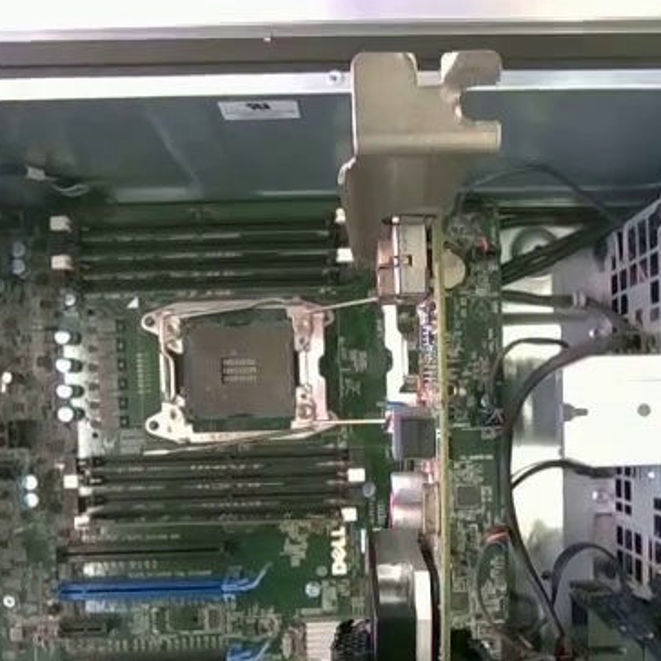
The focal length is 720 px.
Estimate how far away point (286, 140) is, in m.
0.304
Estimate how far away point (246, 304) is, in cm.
38.3
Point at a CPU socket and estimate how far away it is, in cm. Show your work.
Position in the image: (240, 358)
Edge pixels: (160, 373), (318, 367)
Size in pixels = √((318 - 160)² + (373 - 367)²) = 158 px
Actual size ≈ 8.5 cm
Depth = focal length · actual size / size in pixels = 720 · 8.5 / 158 = 38.7 cm
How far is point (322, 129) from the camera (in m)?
0.291
